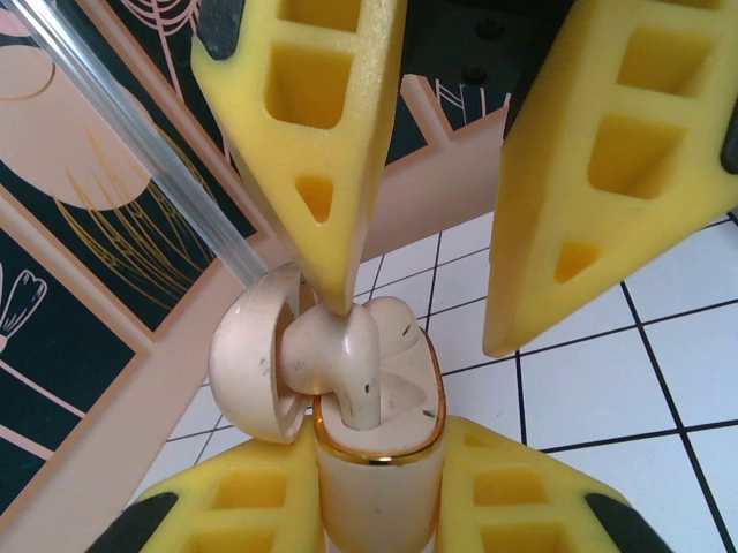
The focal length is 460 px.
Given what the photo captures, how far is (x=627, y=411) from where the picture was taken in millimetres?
313

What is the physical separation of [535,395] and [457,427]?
1.016 feet

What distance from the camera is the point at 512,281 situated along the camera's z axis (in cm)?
6.4

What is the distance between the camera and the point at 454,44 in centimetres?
10.9

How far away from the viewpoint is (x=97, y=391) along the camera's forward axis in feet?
1.899

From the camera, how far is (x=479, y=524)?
0.063m

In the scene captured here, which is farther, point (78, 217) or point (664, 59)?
point (78, 217)

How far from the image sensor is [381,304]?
0.287 ft

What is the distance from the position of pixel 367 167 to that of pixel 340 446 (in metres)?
0.042

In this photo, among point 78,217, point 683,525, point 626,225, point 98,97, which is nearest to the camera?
point 626,225

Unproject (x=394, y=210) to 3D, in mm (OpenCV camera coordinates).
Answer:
(46, -113, 747)

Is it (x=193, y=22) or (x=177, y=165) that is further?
(x=177, y=165)

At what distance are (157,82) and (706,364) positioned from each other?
0.778m

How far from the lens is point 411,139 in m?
0.678

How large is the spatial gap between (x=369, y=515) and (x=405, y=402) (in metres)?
0.019

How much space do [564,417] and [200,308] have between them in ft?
1.998

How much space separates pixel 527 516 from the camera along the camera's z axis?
0.208 feet

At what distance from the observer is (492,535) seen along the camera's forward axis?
0.063 meters

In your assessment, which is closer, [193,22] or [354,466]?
[354,466]

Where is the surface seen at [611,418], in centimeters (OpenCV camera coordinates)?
(17.1, 9.7, 31.5)

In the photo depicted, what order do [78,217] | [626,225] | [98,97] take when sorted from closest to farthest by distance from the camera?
[626,225] < [78,217] < [98,97]

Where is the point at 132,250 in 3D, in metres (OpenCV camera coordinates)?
(-0.357, -0.043, 0.690)

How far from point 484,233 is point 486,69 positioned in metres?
0.511
